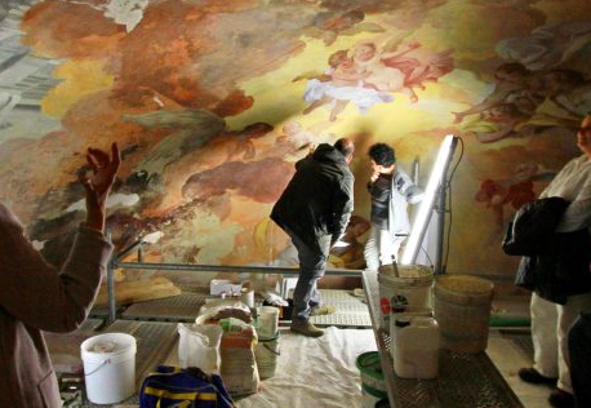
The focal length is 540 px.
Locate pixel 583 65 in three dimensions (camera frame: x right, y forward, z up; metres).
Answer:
(2.81, 5.38, 1.35)

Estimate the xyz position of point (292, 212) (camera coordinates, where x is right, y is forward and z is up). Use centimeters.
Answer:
(-4, 533, -9)

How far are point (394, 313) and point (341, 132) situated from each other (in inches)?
170

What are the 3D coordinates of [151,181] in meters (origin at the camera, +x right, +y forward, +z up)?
(-1.73, 6.41, 0.27)

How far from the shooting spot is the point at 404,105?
6358mm

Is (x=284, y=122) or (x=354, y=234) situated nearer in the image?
(x=284, y=122)

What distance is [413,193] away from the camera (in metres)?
6.98

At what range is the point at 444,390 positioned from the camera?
266 cm

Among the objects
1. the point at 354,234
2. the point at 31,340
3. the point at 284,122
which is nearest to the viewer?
the point at 31,340

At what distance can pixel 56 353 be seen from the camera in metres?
5.00

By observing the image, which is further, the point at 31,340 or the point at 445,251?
the point at 445,251

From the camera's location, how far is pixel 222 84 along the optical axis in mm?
5191

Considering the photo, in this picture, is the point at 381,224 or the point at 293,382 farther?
the point at 381,224

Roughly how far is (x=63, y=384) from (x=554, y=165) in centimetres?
611

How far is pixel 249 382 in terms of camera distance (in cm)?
405

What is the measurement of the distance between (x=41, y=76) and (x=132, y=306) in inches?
121

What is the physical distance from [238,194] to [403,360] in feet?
15.5

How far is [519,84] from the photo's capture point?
5751 millimetres

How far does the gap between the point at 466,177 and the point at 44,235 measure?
529cm

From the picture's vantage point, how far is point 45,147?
5126 mm

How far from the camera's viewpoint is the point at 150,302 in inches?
259

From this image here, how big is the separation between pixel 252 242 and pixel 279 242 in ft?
1.28

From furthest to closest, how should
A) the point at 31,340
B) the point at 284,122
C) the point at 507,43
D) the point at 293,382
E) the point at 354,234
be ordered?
1. the point at 354,234
2. the point at 284,122
3. the point at 507,43
4. the point at 293,382
5. the point at 31,340
